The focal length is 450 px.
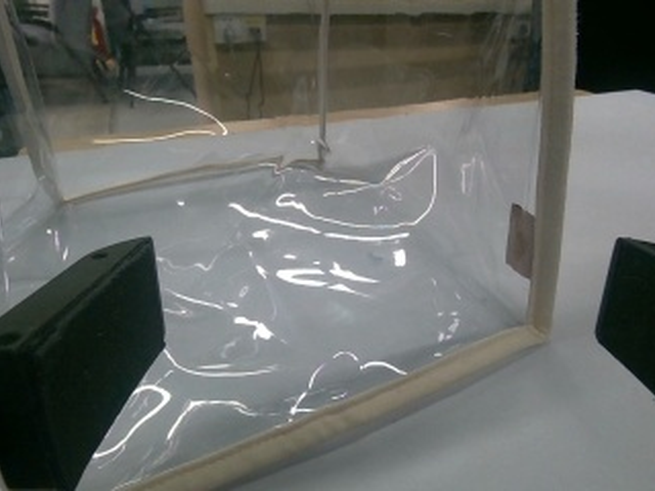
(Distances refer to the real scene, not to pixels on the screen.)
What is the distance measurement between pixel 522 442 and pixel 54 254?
0.257 m

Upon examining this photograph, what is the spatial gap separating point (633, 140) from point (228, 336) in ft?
1.549

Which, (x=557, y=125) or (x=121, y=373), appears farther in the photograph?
(x=557, y=125)

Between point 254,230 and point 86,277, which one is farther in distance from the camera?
point 254,230

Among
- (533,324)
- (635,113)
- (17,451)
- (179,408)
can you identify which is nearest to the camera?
(17,451)

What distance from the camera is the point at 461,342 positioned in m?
0.207

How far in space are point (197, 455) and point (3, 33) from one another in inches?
9.92

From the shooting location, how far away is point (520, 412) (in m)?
0.173

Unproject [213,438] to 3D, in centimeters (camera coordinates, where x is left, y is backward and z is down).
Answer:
(4.2, -16.3, 7.1)

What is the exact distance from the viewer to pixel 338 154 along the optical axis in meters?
0.405

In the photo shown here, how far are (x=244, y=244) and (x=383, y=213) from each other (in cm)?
10.0

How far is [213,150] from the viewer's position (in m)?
0.397

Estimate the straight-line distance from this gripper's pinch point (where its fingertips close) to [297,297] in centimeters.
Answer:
12.4

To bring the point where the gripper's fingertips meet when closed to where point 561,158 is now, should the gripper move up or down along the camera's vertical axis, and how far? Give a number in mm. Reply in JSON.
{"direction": "up", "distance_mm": 36}

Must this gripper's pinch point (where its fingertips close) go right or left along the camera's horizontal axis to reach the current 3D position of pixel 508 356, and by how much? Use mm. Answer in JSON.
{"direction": "right", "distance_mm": 69}

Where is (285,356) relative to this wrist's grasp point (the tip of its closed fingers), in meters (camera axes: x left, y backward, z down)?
(0.029, -0.085, 0.047)

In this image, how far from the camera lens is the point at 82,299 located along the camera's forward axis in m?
0.070

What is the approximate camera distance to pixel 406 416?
0.171 meters

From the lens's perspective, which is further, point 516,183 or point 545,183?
point 516,183

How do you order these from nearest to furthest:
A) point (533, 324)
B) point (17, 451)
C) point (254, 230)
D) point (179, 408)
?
point (17, 451), point (179, 408), point (533, 324), point (254, 230)

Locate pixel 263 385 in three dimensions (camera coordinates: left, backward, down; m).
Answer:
(0.027, -0.183, 0.058)

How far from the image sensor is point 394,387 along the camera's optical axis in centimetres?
17.4

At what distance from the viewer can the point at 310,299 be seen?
0.230 m

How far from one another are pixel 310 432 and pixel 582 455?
3.87 inches

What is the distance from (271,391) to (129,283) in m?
0.115

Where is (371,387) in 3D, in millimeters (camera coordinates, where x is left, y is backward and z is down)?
(-17, -174, 56)

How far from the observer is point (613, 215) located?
31.8cm
